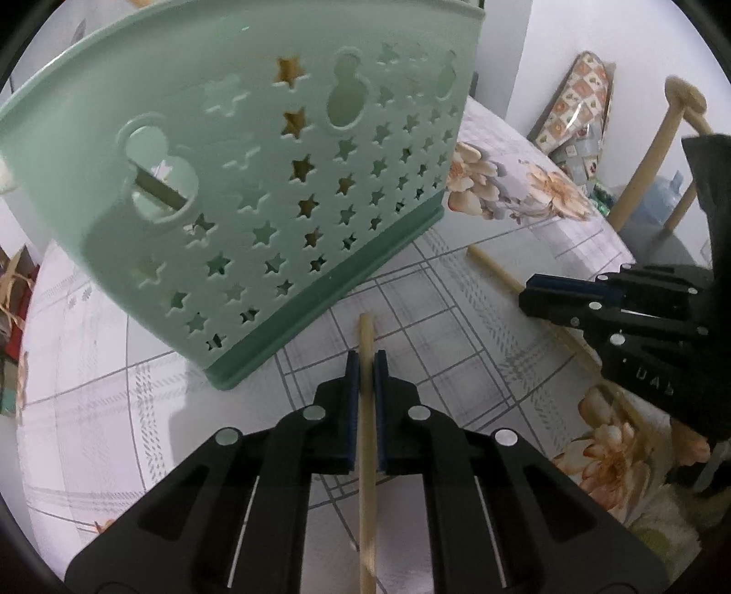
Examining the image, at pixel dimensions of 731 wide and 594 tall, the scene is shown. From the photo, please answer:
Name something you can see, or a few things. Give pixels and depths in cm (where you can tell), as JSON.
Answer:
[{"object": "patterned cushion", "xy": [580, 114]}, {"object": "wooden utensil handle", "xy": [367, 338], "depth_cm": 13.8}, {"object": "mint-green plastic utensil holder", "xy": [256, 183], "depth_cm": 7.3}]

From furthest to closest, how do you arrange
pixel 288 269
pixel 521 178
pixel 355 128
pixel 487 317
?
pixel 521 178 > pixel 487 317 > pixel 288 269 > pixel 355 128

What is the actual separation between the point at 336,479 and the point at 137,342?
14.3 cm

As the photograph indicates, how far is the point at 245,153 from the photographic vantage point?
0.063 m

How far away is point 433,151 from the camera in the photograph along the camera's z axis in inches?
5.33

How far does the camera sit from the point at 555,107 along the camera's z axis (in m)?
0.953

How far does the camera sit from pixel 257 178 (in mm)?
72

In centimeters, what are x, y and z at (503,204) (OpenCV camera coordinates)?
(11.4, -7.2, 20.9)

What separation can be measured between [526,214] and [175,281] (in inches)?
9.51

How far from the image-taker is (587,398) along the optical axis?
0.119 m

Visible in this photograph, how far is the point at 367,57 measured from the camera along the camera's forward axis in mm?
65

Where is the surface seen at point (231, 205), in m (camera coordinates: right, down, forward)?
(-0.039, -0.024, 0.071)

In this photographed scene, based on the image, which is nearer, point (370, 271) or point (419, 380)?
point (419, 380)

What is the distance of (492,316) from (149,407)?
0.203 metres

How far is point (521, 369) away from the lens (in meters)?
0.132

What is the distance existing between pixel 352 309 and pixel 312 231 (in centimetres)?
5.6

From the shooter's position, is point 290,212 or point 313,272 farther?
point 313,272

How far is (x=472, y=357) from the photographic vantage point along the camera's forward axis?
136mm
